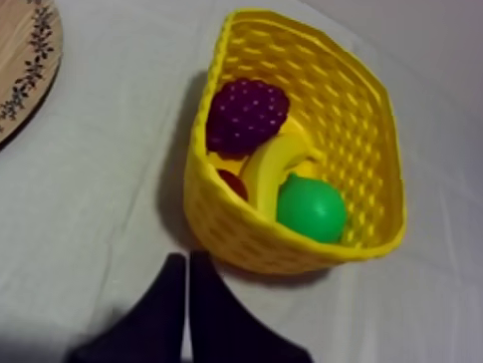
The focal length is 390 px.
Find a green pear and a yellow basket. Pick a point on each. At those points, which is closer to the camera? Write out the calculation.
Green pear: at (312, 207), depth ~ 30.3 cm
Yellow basket: at (360, 108), depth ~ 36.6 cm
Depths: 30.3 < 36.6
Closer to the camera: green pear
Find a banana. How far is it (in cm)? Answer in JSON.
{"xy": [280, 165], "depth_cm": 33.7}
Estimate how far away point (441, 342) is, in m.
0.356
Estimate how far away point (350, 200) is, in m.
0.337
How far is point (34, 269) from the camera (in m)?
0.256
